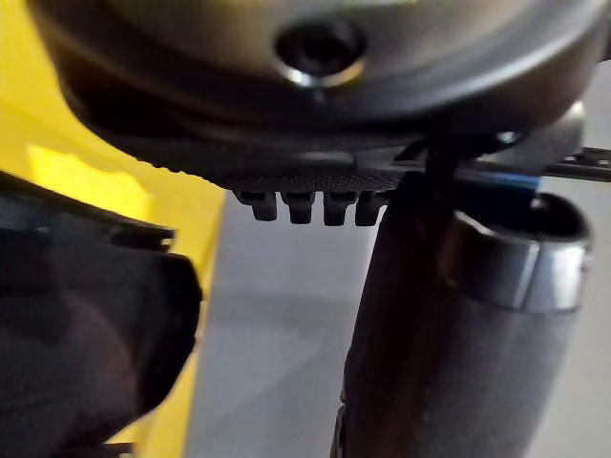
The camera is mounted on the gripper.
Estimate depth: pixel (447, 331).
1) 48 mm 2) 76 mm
1
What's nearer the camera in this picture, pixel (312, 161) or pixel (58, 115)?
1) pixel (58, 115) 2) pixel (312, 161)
2
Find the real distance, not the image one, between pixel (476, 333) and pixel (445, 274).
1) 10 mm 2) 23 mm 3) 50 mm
1
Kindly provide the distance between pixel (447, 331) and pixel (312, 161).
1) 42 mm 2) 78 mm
1
